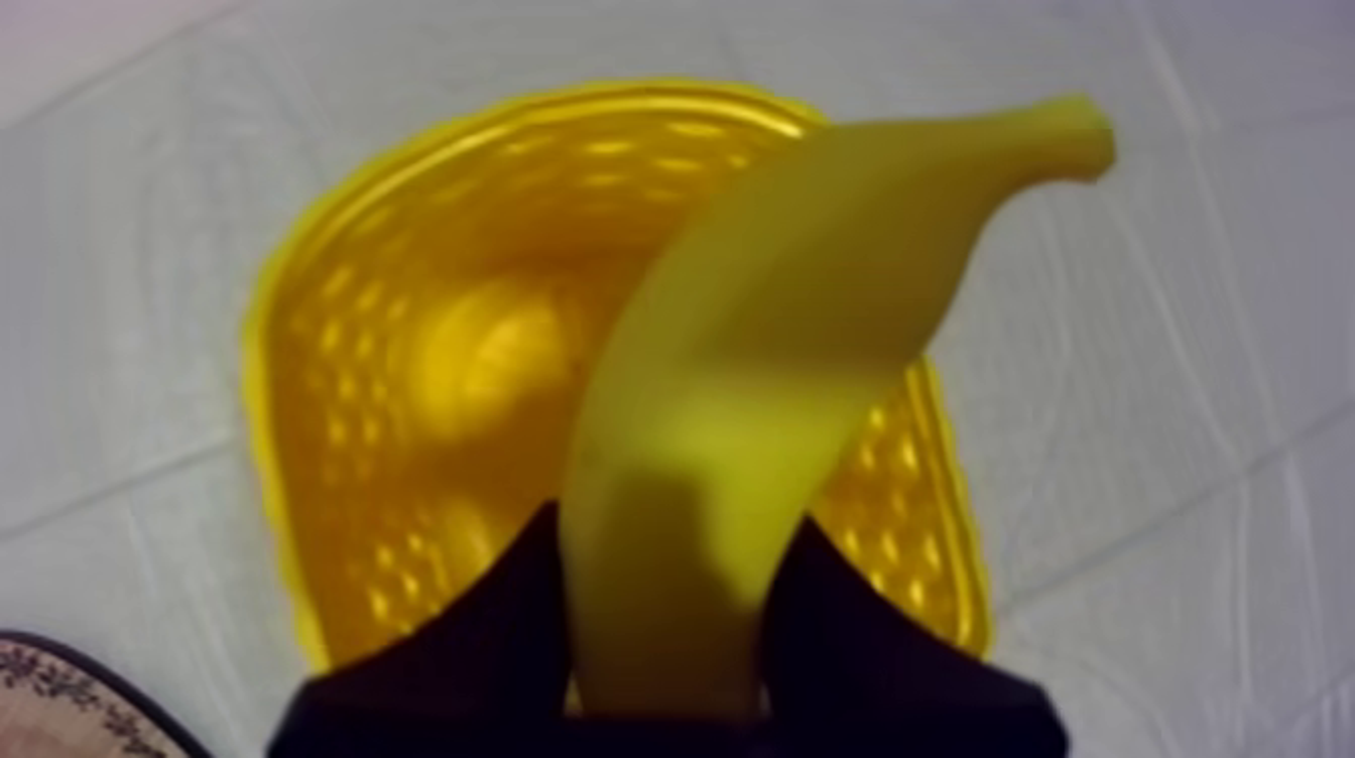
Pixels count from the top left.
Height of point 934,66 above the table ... 0.0 centimetres
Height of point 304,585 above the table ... 11.2 centimetres
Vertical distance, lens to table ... 30.1 centimetres
